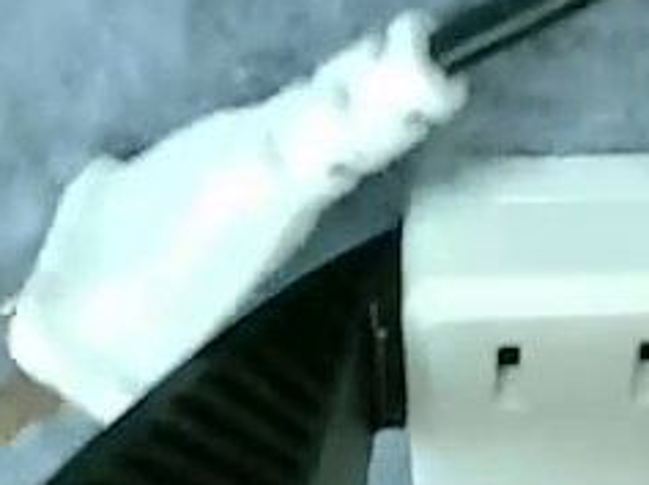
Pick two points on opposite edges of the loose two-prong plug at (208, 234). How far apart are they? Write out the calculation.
True span ~ 1.7 cm
Edge pixels: (136, 156), (257, 287)
Apparent span = sqrt((257 - 136)**2 + (287 - 156)**2) = 178 px
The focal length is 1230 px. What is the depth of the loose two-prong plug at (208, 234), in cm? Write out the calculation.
Distance from the camera = focal length * true span / apparent span = 1230 * 1.7 / 178 = 11.7 cm
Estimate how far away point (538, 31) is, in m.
0.10
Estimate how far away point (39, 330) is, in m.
0.12
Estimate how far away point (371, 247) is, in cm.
12.1
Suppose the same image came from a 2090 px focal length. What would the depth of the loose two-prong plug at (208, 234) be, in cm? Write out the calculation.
Distance from the camera = focal length * true span / apparent span = 2090 * 1.7 / 178 = 20.0 cm
